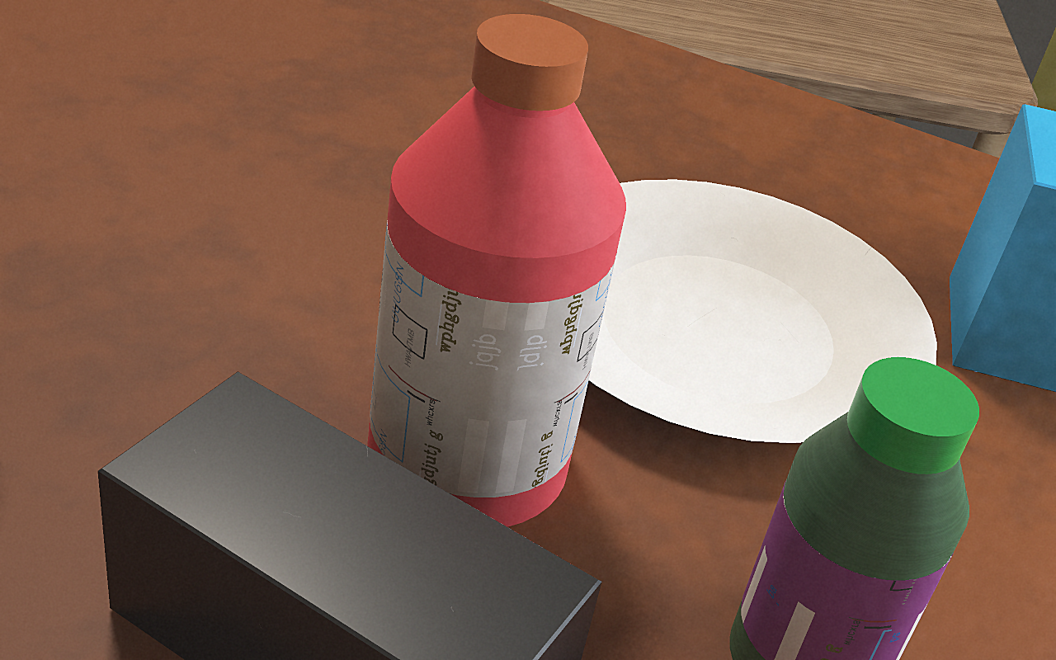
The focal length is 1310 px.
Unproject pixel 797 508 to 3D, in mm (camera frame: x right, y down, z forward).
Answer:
(71, 47, 348)

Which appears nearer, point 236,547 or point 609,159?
point 236,547

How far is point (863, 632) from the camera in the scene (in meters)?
0.353

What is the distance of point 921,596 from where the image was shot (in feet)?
1.146

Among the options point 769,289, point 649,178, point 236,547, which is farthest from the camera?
point 649,178

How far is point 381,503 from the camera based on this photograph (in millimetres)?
344

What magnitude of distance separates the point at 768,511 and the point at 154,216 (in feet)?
0.876

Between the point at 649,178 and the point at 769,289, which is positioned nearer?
the point at 769,289

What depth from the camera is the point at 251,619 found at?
0.334m

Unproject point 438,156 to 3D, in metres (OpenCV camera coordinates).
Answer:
(-0.024, -0.047, 0.359)

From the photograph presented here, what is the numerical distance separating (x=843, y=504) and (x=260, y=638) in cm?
15.3

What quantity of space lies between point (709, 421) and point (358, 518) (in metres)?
0.156

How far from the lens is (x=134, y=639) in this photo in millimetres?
368

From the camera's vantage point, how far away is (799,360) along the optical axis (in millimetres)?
505

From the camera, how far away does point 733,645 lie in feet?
1.289

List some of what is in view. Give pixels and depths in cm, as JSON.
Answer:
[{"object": "bottle", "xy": [497, 277], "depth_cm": 35.6}]

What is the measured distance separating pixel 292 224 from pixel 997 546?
0.294m

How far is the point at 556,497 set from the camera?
0.434m
